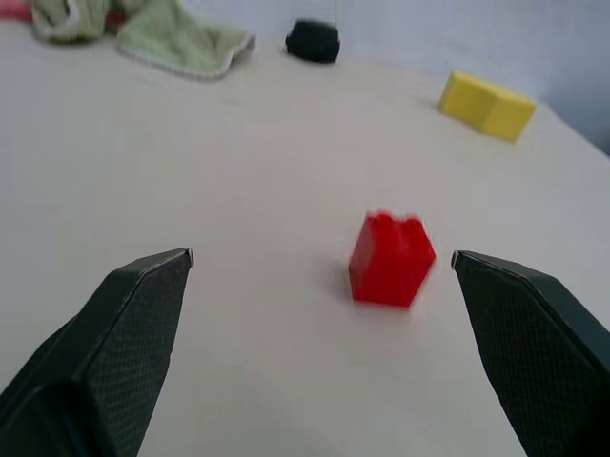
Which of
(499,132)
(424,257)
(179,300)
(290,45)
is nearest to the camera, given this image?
(179,300)

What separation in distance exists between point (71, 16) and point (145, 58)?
0.081 m

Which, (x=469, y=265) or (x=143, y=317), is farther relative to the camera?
(x=469, y=265)

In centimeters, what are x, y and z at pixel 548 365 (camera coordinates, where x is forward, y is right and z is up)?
(6.4, 4.2, -2.4)

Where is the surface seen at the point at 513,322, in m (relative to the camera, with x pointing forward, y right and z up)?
(0.074, 0.042, -0.019)

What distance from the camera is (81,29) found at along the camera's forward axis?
1.367 ft

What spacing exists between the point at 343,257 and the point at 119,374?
0.526ft

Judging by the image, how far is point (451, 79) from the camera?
0.527 metres

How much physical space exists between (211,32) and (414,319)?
1.647 ft

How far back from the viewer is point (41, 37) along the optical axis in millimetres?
424

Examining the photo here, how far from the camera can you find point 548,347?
64mm

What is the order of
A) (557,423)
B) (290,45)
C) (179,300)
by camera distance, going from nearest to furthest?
(557,423) → (179,300) → (290,45)

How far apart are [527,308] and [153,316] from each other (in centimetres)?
7.2

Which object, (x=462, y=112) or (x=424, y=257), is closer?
(x=424, y=257)

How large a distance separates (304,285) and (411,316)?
2.13 inches

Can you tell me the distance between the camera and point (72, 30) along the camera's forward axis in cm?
40.8

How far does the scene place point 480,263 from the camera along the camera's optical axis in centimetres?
8.8

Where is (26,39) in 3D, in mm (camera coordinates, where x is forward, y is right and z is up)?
(410, -303, 207)

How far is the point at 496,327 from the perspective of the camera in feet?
0.262

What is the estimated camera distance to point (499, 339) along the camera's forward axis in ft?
0.256

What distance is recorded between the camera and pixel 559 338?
0.202ft

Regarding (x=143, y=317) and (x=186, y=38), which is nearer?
(x=143, y=317)

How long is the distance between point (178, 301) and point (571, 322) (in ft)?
0.267
